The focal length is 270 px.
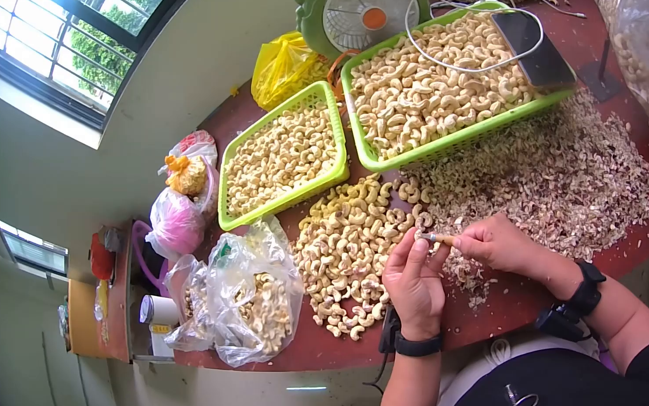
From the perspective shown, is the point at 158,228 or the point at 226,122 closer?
the point at 158,228

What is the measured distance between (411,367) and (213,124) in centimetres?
100.5

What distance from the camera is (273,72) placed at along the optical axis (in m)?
0.587

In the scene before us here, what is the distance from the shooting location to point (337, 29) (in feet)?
1.725

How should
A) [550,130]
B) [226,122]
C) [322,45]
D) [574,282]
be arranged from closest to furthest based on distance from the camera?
1. [574,282]
2. [550,130]
3. [322,45]
4. [226,122]

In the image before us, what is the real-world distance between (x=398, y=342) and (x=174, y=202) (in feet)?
2.017

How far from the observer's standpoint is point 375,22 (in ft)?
1.356

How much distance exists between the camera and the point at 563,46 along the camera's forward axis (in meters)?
0.296

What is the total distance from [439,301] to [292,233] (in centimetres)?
33.0

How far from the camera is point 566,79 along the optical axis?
0.689 feet

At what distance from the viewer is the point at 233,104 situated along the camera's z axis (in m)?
0.923

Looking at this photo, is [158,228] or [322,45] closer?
[322,45]

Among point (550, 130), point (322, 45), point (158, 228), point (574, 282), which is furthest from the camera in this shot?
point (158, 228)

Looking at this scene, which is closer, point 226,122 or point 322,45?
point 322,45

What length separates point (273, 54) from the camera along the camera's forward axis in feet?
1.975

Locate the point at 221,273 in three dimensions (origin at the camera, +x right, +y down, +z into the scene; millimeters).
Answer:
(-190, 124, 452)

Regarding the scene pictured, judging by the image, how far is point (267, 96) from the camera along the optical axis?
0.621 m

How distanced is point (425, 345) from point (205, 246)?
65.0cm

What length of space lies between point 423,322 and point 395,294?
50 mm

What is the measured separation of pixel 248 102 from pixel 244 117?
0.196ft

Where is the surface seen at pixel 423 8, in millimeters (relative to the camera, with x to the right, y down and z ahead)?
(179, -382, 397)

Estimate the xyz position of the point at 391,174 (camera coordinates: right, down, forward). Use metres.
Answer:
(0.113, -0.048, 0.450)

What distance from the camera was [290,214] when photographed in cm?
55.8
